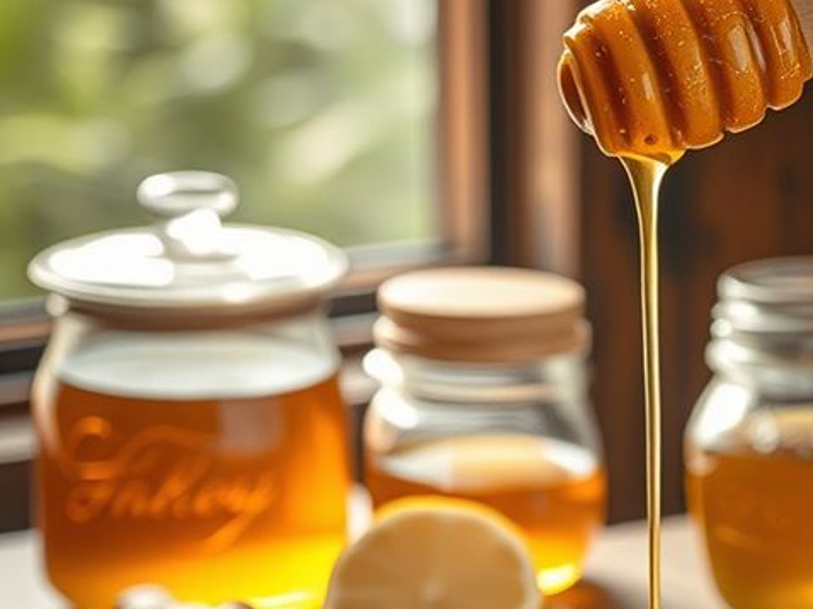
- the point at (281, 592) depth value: 104.4 cm.
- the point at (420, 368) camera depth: 105.0 cm.
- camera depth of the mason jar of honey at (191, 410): 100.7 cm.
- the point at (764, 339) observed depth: 102.3 cm.
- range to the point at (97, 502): 102.0 cm.
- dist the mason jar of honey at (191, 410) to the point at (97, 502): 4.0 cm.
